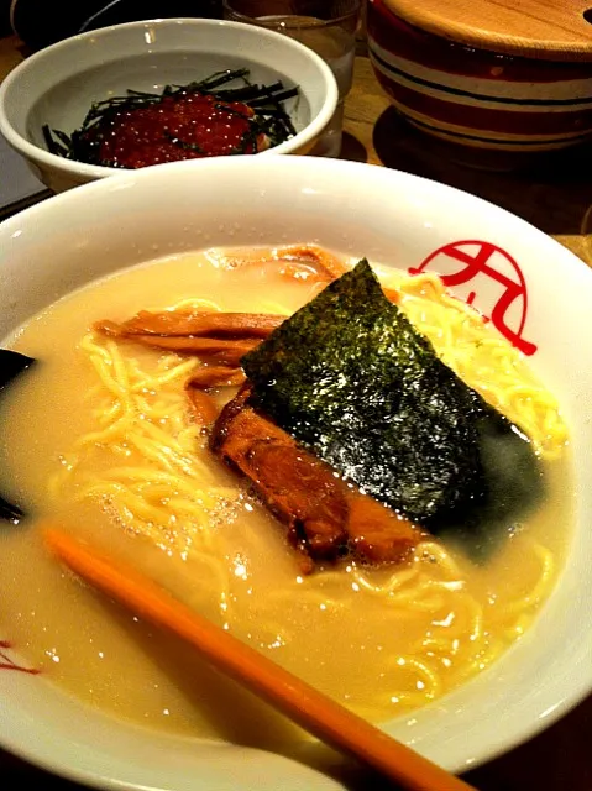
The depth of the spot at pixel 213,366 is 36.3 centimetres.
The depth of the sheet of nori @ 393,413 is 33.2 centimetres.
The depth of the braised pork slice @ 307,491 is 31.8 centimetres.
